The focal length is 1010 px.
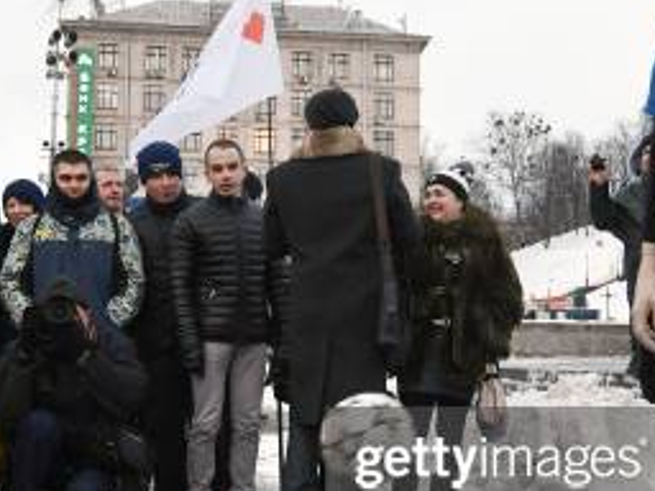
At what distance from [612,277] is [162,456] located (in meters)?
52.5

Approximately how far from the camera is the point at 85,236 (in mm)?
5150

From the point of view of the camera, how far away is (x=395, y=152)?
78192 mm

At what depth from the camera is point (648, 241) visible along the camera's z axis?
2.95 meters

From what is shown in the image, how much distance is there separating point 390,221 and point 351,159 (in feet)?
1.09

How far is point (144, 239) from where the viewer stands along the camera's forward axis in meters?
5.53

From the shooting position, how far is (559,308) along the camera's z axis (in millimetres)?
46813

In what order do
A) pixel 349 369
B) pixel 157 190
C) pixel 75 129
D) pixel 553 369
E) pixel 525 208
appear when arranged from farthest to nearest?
pixel 525 208 > pixel 75 129 > pixel 553 369 > pixel 157 190 > pixel 349 369

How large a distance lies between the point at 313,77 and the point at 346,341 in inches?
2923

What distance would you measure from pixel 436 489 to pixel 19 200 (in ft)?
10.1

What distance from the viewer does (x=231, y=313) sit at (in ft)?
16.9

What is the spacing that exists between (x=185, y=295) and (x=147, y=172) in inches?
36.1

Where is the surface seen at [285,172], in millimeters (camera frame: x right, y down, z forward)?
(-202, -335, 4741)

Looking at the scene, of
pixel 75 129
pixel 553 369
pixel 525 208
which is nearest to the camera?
pixel 553 369

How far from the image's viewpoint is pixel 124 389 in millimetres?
4721

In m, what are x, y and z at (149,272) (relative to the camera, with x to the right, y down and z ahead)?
(-0.96, 0.14, 5.40)

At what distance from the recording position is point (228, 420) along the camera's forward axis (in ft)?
17.7

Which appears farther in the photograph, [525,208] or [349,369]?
[525,208]

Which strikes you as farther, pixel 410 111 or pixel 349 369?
pixel 410 111

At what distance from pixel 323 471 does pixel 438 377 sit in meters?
0.85

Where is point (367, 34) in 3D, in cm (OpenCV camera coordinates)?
(280, -1598, 7948)

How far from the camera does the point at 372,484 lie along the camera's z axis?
4.88 meters
